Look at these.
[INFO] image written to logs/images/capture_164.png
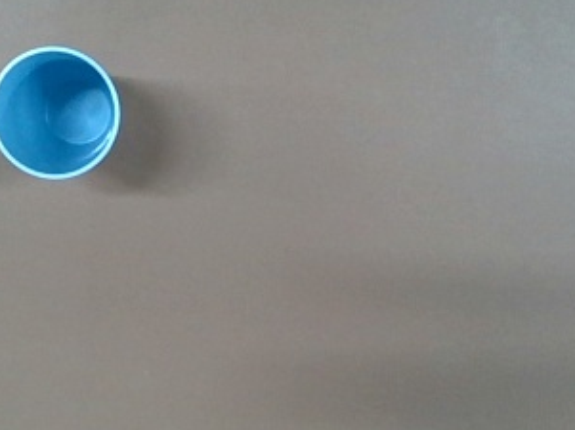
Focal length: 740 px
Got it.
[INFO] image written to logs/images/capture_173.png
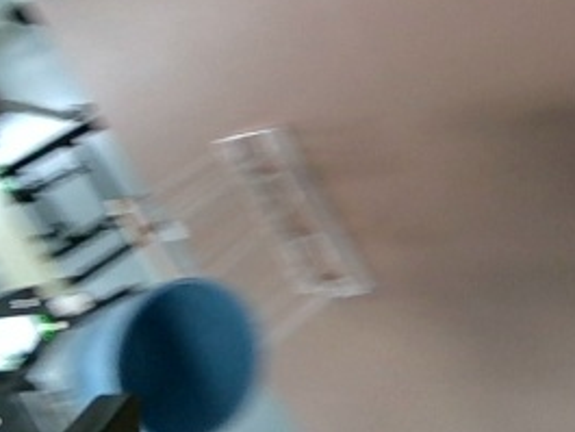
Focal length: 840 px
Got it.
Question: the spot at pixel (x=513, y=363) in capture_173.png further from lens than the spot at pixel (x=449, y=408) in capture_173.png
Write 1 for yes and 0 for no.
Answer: 0

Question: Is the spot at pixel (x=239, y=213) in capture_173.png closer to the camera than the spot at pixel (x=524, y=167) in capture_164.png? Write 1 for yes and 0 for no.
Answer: 0

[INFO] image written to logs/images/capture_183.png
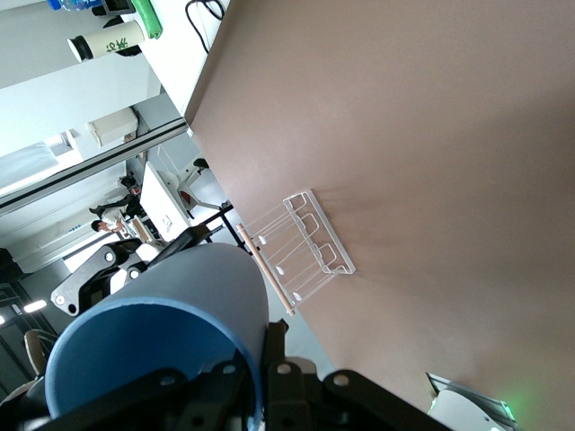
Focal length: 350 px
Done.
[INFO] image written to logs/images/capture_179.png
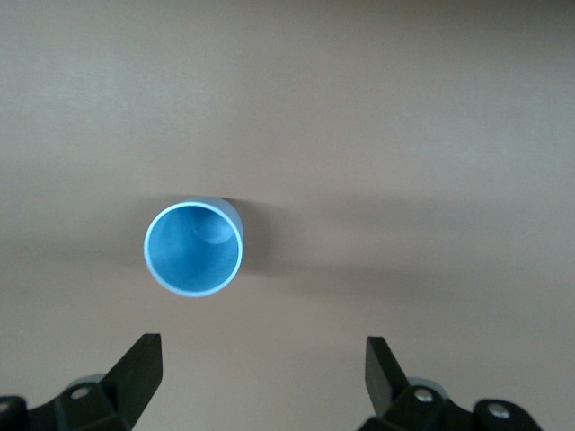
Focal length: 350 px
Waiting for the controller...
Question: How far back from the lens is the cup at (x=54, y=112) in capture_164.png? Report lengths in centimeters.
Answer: 53.0

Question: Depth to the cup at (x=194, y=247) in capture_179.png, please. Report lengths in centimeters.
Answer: 36.1

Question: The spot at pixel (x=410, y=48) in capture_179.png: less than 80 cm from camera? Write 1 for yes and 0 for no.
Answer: 1

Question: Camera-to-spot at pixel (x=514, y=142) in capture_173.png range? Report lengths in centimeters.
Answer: 67.1

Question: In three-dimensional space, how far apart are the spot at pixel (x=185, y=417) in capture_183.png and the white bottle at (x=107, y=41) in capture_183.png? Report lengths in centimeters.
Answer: 130.3

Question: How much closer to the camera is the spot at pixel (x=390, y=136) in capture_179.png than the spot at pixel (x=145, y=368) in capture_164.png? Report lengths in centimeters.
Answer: 19.9

